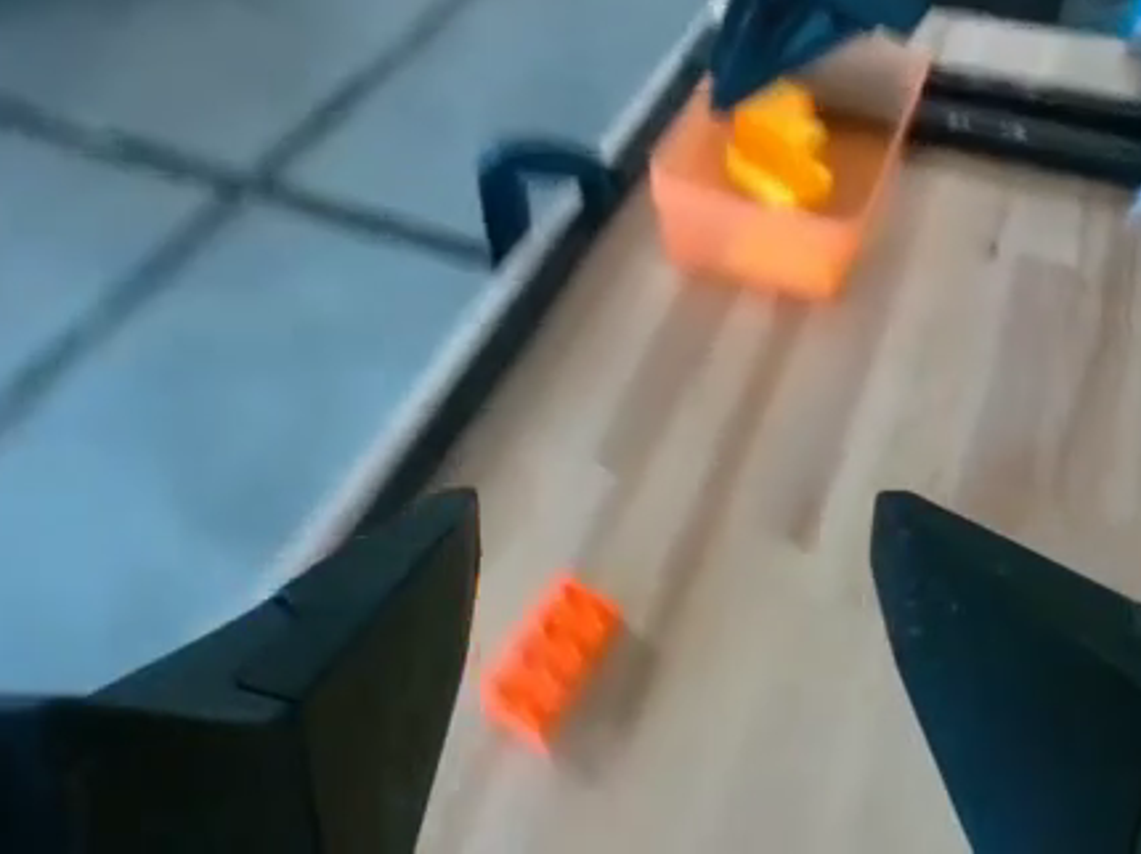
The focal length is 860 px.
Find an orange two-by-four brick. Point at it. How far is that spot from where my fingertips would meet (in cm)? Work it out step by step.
Where the fingertips would meet: at (693, 534), depth ≈ 11.0 cm
Orange two-by-four brick: at (539, 672), depth ≈ 35.3 cm
Forward = object depth - fingertip depth = 35.3 - 11.0 = 24.3 cm
Right of the fingertips ≈ -4.0 cm
Down from the fingertips ≈ 9.9 cm
Straight-line distance = √(forward² + right² + down²) = √(24.3² + (-4.0)² + 9.9²) = 26.5 cm
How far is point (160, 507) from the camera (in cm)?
150.5
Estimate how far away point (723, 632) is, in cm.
38.0
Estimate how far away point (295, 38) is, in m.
2.59
